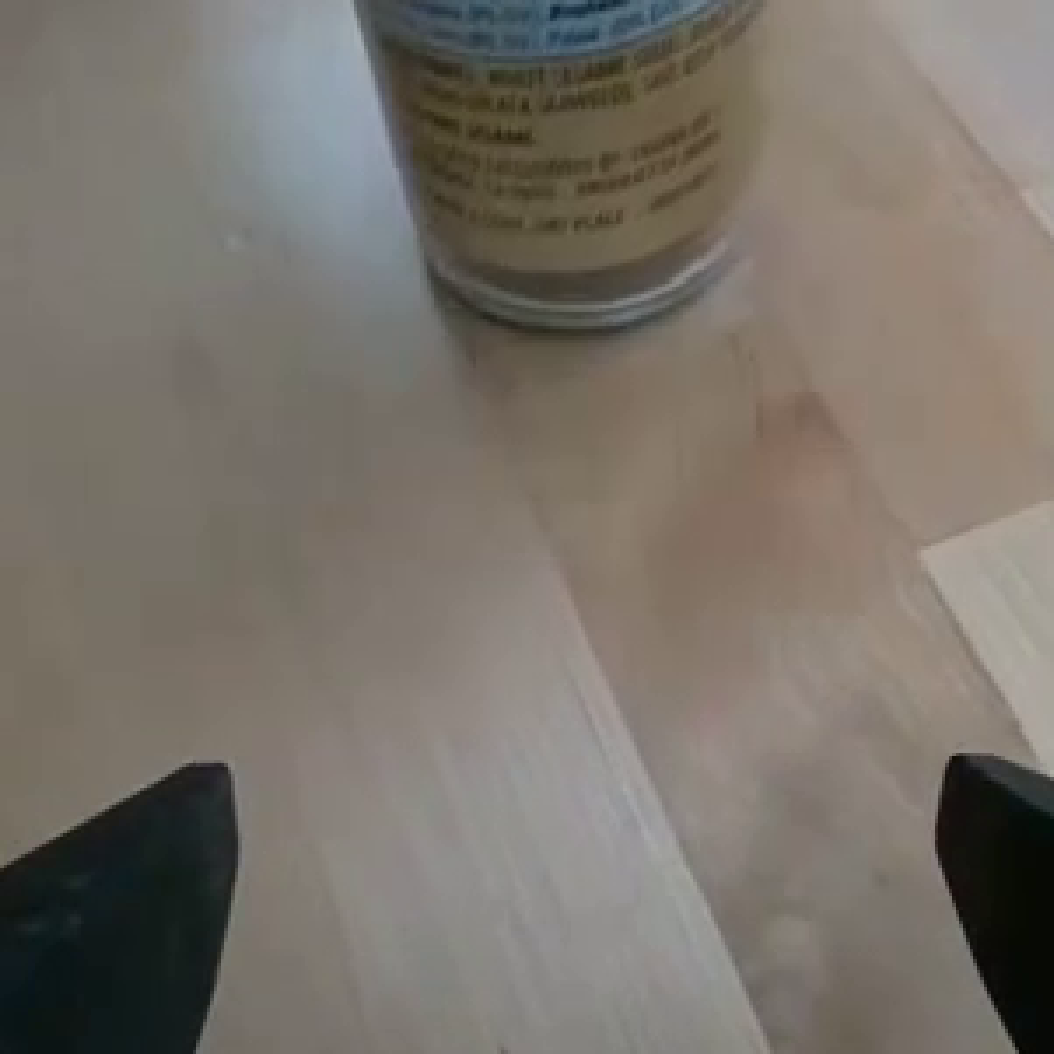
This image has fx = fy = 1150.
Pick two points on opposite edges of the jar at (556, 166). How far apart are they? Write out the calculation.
Actual size: about 5.3 cm
Edge pixels: (397, 166), (747, 166)
Size in the image = 747 - 397 = 350 px
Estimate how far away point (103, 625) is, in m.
0.18
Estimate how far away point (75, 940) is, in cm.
7.3
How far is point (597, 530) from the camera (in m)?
0.17
